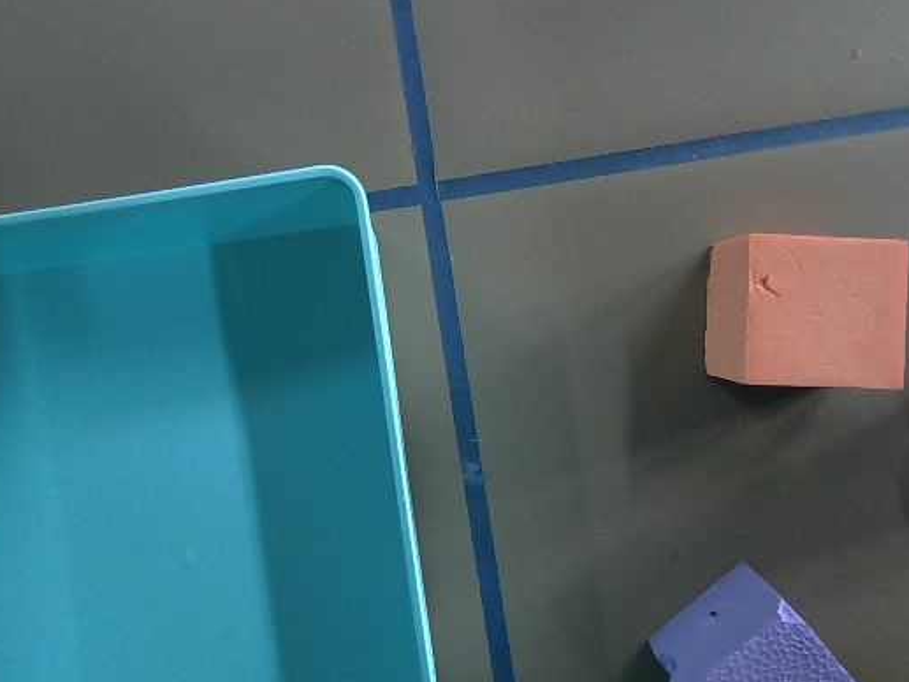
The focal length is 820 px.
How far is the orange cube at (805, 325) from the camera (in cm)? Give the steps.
Physical span ≈ 6.0 cm
Edge pixels: (803, 386), (810, 235)
Apparent span = sqrt((810 - 803)^2 + (386 - 235)^2) = 151 px
Distance from the camera = focal length * physical span / apparent span = 820 * 6.0 / 151 = 32.6 cm
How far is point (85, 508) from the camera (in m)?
0.398
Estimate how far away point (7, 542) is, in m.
0.400
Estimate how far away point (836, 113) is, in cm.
38.2
